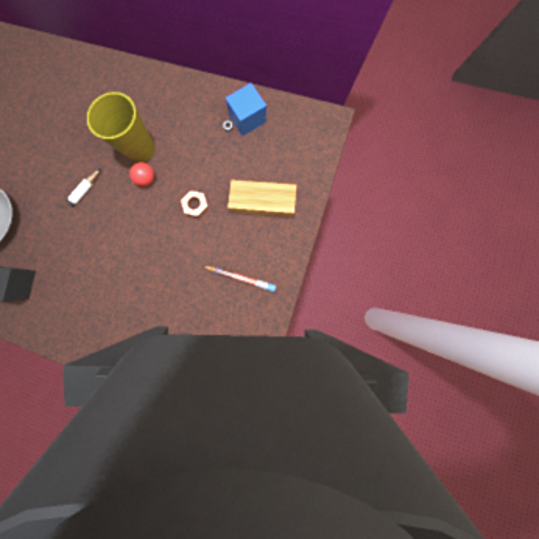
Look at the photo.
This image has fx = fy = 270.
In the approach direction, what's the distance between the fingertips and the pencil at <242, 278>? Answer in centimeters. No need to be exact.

~29 centimeters

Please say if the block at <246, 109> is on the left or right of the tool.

Right

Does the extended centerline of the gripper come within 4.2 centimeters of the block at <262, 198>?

No

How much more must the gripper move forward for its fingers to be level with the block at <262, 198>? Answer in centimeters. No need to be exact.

~30 centimeters

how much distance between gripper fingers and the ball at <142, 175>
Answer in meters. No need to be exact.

~0.38 meters

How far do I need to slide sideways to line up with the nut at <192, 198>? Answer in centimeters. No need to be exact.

Left: 8 centimeters

